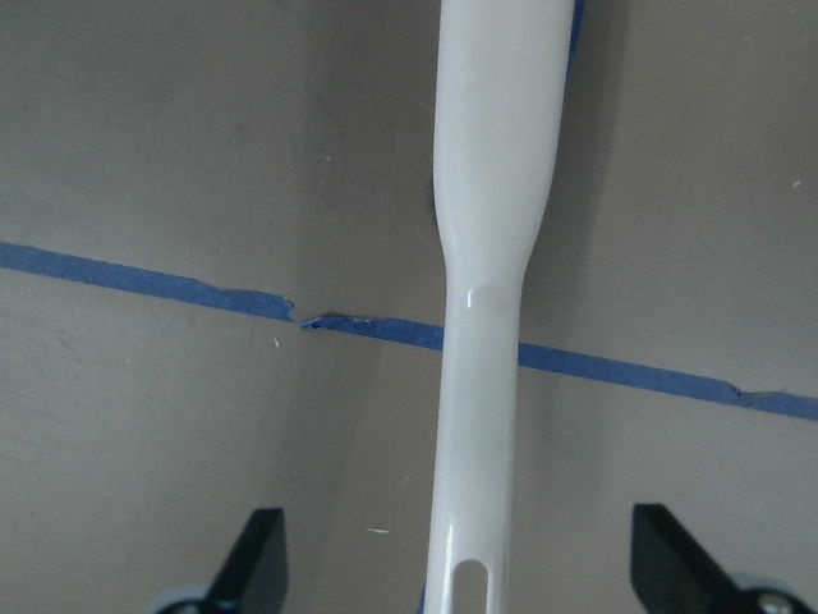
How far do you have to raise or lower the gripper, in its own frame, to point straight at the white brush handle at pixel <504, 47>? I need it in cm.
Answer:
13.2 centimeters up.
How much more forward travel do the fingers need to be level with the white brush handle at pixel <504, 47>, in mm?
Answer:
Around 23 millimeters.
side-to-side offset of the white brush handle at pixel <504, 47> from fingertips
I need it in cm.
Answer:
1.5 centimeters to the right.
